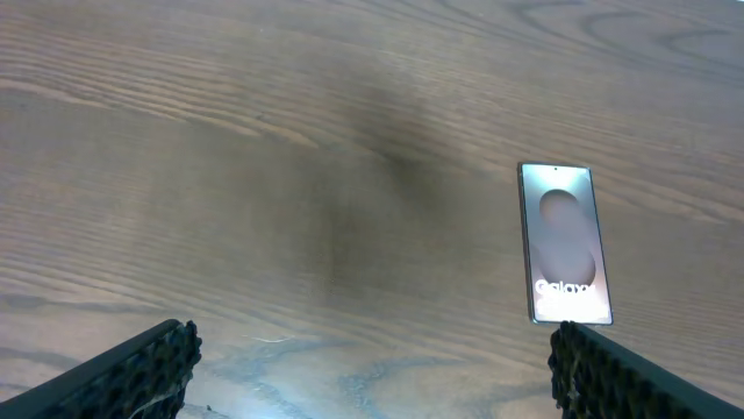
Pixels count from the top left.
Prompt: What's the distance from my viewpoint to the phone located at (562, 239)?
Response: roughly 380 millimeters

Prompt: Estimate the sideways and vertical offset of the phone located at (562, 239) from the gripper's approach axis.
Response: 189 millimeters to the right; 121 millimeters down

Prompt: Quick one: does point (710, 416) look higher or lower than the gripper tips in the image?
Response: lower

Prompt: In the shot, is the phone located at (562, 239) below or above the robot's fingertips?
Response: above

